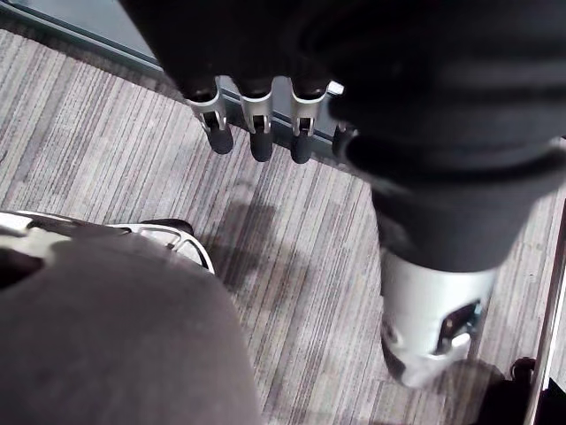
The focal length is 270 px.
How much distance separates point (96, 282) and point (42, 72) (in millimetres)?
621

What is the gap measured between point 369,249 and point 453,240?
0.573m

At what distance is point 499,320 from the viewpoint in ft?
2.255

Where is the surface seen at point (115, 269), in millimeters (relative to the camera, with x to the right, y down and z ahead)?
(-93, 26, 142)

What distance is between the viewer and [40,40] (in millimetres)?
500

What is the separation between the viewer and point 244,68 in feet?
0.271

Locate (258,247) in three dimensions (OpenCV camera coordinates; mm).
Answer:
(-70, 58, 572)

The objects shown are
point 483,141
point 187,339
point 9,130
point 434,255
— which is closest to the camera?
point 483,141

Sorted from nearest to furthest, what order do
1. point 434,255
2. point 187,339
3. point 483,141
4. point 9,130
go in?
point 483,141 → point 434,255 → point 187,339 → point 9,130

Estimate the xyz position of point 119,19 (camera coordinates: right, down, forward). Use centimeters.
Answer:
(-26.7, -31.2, 41.4)

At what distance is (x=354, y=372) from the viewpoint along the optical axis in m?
0.601

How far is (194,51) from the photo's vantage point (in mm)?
78

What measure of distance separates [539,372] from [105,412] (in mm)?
782

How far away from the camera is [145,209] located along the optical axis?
0.531 m

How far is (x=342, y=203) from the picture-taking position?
615 millimetres

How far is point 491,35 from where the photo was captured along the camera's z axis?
0.147ft

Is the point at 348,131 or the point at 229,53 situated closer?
the point at 229,53

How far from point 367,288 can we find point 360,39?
615mm

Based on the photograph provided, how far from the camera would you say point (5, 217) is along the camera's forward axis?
0.177 meters

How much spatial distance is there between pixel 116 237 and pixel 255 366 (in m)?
0.469

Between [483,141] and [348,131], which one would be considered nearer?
[483,141]

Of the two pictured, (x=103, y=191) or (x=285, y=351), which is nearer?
(x=103, y=191)

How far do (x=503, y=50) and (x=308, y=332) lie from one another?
60.5cm
